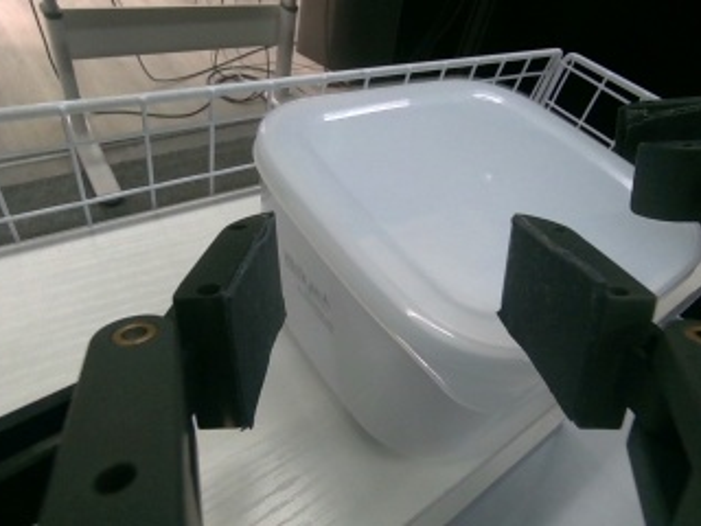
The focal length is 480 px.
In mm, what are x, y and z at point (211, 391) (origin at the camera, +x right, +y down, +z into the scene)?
(-24, 22, 81)

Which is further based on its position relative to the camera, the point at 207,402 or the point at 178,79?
the point at 178,79

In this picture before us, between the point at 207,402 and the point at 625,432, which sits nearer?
the point at 207,402

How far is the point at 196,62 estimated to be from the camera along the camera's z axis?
76.03 inches

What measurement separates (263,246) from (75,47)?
1552 mm

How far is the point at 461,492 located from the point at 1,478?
32.0 cm

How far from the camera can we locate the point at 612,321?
73 millimetres

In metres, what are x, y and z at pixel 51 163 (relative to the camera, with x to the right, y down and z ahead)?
(-0.914, -0.306, 1.458)

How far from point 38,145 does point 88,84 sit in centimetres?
35.0

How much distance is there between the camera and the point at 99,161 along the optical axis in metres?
1.434

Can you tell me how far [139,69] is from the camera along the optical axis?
1.857m

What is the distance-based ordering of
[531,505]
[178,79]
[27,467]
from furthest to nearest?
[178,79] → [531,505] → [27,467]

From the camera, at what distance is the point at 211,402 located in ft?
0.269

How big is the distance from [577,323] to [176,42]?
5.228ft

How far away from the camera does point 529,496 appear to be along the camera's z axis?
348 mm

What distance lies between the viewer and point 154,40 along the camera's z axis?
1386 mm

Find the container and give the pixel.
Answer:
(467, 198)

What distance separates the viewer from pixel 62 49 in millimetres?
1300
